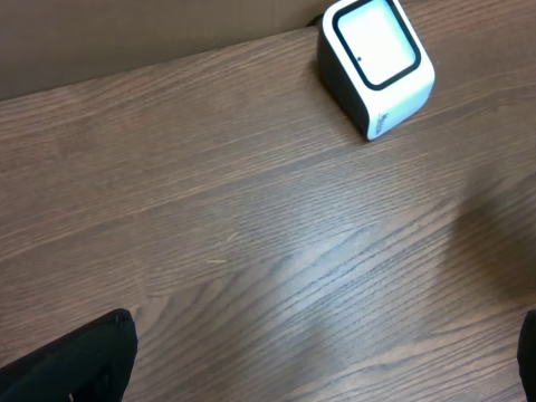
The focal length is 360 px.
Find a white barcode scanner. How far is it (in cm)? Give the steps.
Pixel: (376, 70)
Opposite edges: (327, 86), (416, 36)
Size in the image = sqrt((416 - 327)**2 + (86 - 36)**2) = 102 px
Physical size ~ 10.3 cm
Distance from the camera = focal length * physical size / size in the image = 360 * 10.3 / 102 = 36.4 cm
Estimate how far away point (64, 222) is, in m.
0.352
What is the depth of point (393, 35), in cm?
35.7
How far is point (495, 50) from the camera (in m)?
0.462
